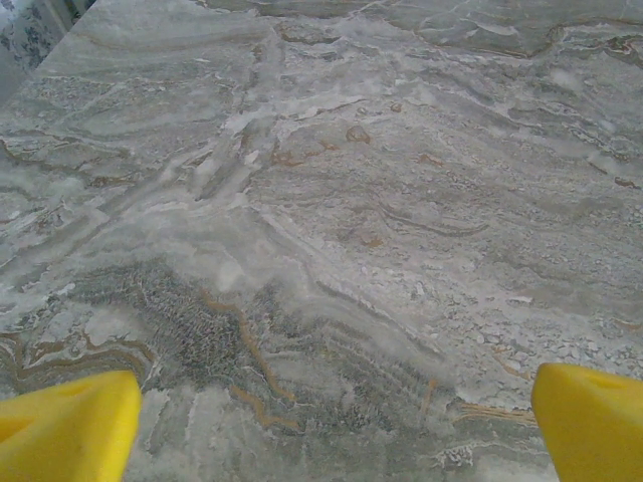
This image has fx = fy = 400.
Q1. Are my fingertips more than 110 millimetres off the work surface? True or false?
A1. false

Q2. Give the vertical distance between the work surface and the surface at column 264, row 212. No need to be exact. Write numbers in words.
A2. zero millimetres

